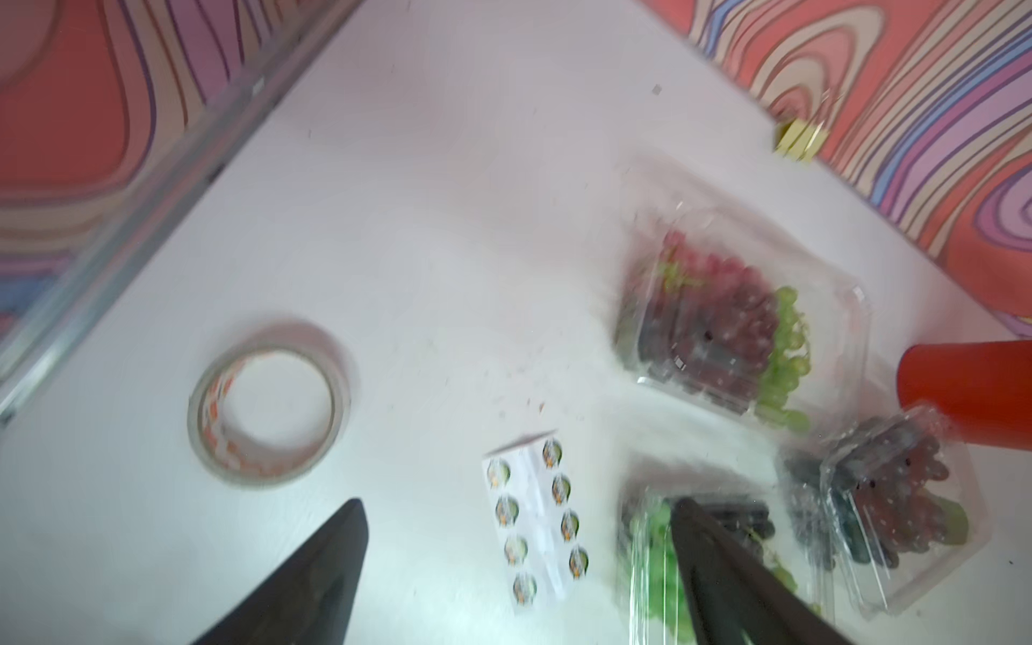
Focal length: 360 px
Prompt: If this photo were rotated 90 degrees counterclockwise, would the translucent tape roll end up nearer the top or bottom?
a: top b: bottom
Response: b

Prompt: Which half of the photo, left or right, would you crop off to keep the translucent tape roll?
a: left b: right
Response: b

